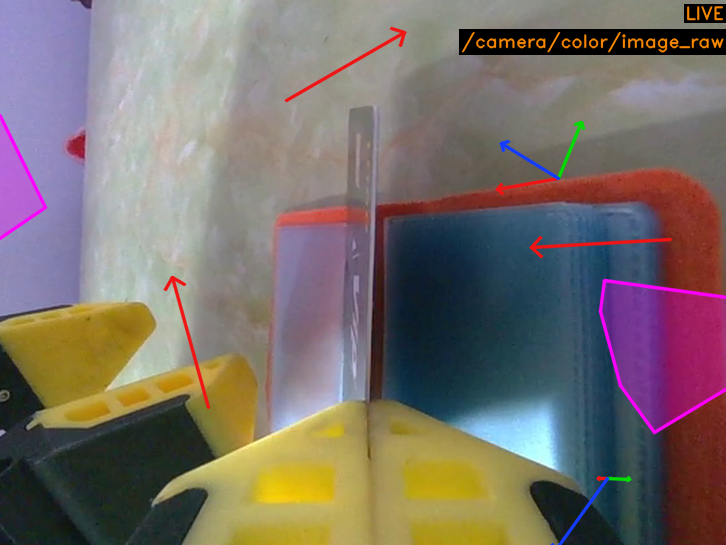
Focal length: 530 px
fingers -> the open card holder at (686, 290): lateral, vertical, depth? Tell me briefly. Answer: 4.8 cm right, 3.0 cm up and 0.2 cm back to reach the open card holder at (686, 290).
